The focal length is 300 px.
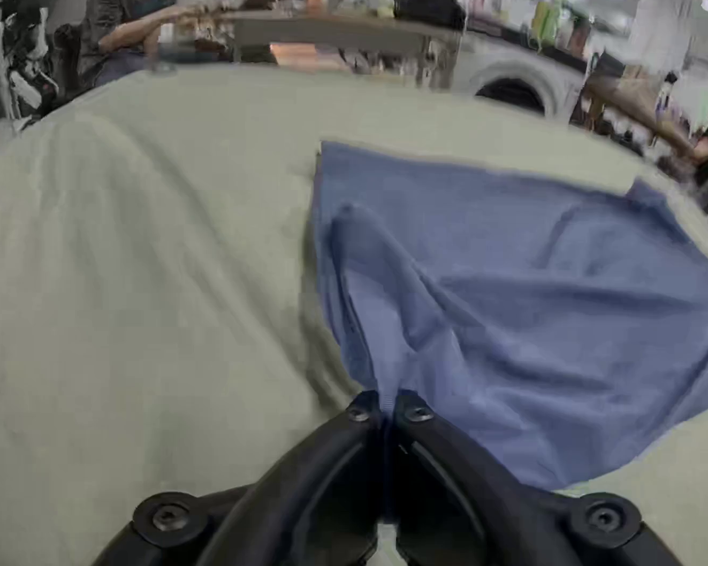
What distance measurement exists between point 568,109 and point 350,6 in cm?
102.6

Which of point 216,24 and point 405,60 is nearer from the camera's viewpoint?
point 216,24

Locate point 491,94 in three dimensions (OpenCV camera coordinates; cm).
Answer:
(54.8, -76.2, 99.2)

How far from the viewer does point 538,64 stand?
85.0 centimetres

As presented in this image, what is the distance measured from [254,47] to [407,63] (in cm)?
60.4

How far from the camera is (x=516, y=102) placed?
0.999 m

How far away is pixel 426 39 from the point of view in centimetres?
84.5

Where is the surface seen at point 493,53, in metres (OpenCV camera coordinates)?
(0.521, -0.885, 0.864)

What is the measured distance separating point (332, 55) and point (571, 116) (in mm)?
1059

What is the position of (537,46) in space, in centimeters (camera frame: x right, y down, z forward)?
(71.7, -94.1, 81.3)

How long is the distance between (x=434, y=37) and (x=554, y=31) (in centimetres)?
52.5

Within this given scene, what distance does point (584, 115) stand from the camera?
0.961 metres

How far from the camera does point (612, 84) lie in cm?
96.2

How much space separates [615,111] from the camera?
0.871 meters

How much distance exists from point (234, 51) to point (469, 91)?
98.1 centimetres

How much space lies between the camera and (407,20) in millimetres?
847

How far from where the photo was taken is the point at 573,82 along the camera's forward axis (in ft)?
2.824

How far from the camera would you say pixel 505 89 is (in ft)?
3.159

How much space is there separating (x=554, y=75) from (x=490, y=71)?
286 millimetres
